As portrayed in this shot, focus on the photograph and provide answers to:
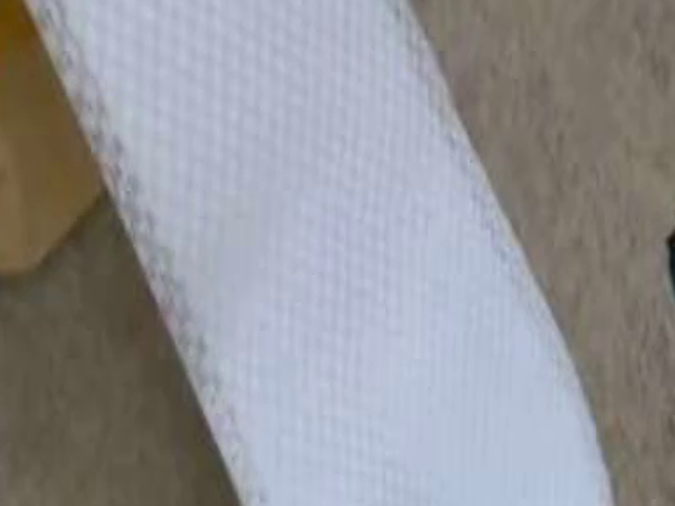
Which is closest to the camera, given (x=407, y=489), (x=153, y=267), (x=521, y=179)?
(x=153, y=267)

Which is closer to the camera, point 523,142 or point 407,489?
point 407,489

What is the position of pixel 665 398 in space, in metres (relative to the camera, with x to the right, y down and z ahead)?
(0.118, 0.040, 0.322)

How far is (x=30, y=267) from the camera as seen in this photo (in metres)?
0.205

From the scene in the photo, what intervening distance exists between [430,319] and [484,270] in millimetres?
23

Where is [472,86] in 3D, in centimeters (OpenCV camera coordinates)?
(4.5, -4.3, 29.7)

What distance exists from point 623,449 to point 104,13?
0.709 ft

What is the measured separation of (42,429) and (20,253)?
0.033 metres

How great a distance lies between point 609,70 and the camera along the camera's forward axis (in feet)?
1.108

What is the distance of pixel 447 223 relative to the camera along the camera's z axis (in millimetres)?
235

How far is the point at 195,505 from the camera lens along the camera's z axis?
222 millimetres

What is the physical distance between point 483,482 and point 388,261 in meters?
0.055

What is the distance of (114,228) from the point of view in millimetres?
225

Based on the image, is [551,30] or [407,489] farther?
[551,30]

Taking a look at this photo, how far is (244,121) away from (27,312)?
0.066 metres

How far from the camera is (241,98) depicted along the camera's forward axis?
7.70 inches

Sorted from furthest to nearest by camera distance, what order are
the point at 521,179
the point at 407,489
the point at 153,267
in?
the point at 521,179 → the point at 407,489 → the point at 153,267

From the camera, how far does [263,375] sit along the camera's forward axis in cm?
19.9

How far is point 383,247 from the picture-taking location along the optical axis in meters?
0.220

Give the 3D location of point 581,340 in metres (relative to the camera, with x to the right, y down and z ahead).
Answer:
(0.084, 0.023, 0.304)

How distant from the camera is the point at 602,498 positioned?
26.7 cm

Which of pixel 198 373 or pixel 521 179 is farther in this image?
pixel 521 179

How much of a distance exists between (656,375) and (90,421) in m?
0.210
